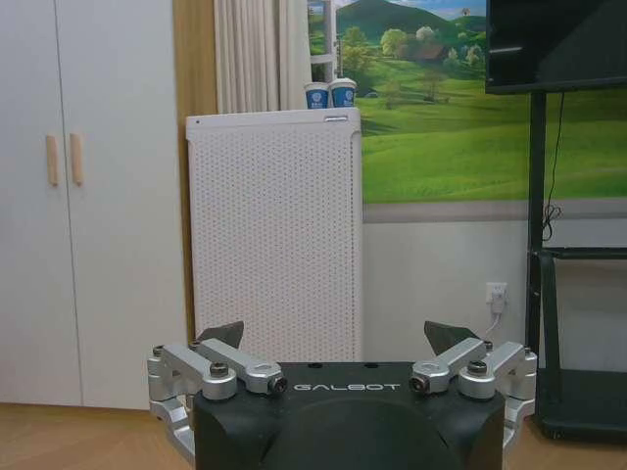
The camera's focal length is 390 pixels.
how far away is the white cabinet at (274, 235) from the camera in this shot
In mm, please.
1223 mm

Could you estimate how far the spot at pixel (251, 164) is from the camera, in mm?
1215 mm

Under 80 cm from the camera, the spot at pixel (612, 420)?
Nope

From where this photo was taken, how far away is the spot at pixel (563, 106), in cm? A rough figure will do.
151 cm

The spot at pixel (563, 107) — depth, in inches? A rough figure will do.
59 in

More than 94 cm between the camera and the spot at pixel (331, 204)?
Yep

